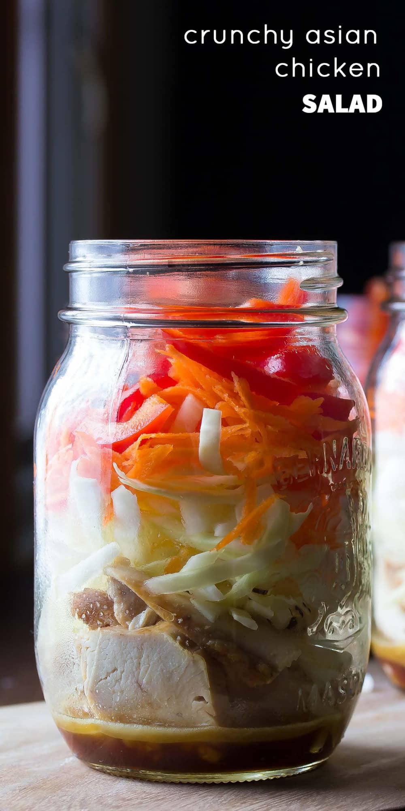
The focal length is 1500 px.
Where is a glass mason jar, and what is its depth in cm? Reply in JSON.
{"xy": [201, 512], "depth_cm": 34.5}
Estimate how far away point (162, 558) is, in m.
0.347
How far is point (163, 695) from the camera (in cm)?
34.8
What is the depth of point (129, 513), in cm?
34.9
